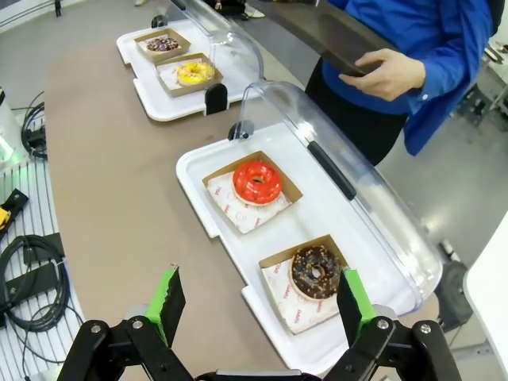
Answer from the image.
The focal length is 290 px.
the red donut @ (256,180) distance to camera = 0.524 m.
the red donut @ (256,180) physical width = 0.087 m.
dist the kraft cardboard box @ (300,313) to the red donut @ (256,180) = 0.245 m.
